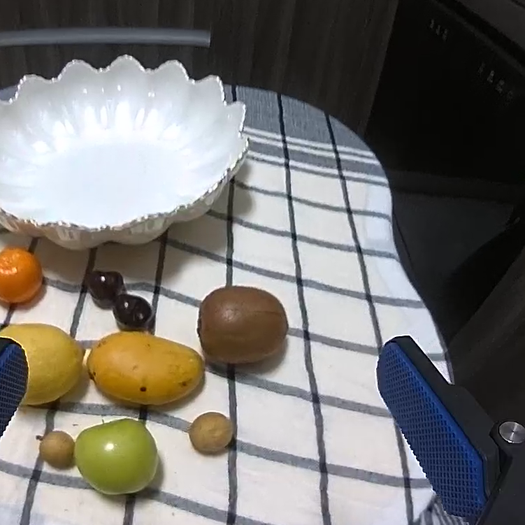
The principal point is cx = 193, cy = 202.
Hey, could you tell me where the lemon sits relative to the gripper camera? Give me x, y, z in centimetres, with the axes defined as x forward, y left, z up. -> (24.7, 9.3, -8.8)
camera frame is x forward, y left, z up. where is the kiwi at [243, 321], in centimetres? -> (27.8, -2.7, -7.0)
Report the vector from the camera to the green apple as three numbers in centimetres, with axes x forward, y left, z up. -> (20.7, 4.7, -13.1)
